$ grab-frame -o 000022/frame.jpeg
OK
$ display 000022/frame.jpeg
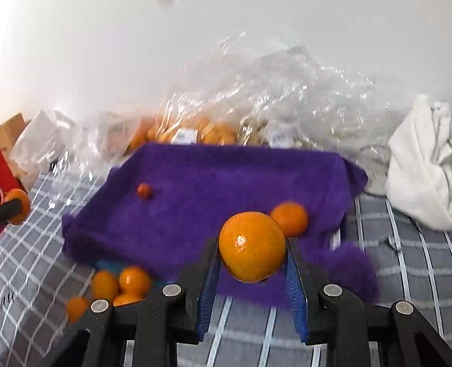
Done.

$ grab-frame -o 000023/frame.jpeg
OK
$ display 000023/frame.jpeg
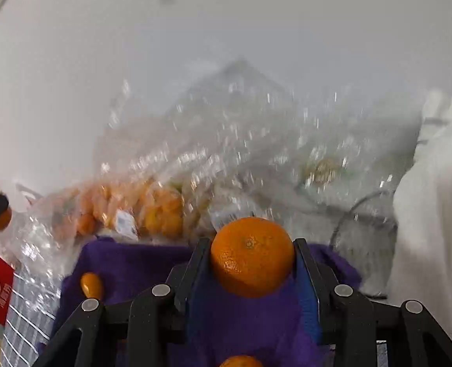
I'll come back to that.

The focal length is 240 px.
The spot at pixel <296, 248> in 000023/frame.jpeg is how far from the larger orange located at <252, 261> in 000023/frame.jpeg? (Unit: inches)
approximately 0.9 inches
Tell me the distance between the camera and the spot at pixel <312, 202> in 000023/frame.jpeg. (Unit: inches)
approximately 10.0 inches
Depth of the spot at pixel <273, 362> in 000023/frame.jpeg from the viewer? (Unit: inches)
approximately 6.3 inches
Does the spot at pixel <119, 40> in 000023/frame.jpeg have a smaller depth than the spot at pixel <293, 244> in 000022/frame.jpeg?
no
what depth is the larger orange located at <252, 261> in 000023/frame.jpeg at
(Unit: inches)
approximately 3.8 inches
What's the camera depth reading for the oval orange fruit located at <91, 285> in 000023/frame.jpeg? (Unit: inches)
approximately 10.5 inches
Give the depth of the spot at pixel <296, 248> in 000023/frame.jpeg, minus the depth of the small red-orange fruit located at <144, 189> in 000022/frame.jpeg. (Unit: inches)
-8.9 inches
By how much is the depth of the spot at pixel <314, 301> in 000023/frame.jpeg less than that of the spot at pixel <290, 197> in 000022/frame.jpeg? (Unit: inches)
8.8 inches
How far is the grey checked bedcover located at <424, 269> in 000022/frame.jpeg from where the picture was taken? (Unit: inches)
approximately 6.9 inches
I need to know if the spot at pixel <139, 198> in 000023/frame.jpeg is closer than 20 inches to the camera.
yes
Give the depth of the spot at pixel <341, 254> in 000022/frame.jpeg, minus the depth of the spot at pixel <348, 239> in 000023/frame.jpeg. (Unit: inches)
-1.4 inches
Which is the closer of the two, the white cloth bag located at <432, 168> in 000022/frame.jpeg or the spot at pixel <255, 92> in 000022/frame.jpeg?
the white cloth bag located at <432, 168> in 000022/frame.jpeg
